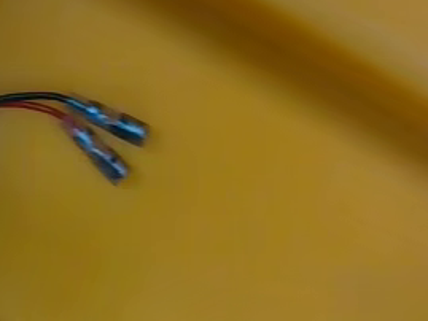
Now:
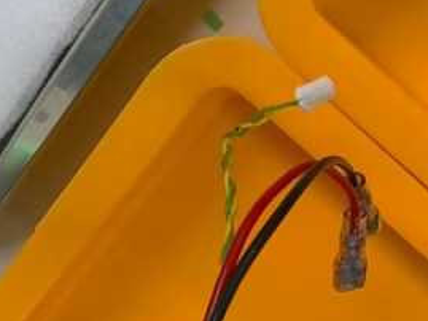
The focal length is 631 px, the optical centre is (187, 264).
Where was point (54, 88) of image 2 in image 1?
out of view
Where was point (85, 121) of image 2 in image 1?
out of view
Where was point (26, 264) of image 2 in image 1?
out of view
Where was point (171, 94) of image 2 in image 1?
out of view
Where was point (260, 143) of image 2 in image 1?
out of view
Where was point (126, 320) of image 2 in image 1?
out of view
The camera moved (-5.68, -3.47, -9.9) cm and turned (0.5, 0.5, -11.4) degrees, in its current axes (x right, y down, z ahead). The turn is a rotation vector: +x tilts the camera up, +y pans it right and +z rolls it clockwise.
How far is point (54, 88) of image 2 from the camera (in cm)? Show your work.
Match in image 1: out of view, so can't triangulate
Depth by eye ≈ 23.0 cm
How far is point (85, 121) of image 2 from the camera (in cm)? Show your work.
Match in image 1: out of view, so can't triangulate
Depth by eye ≈ 26.6 cm
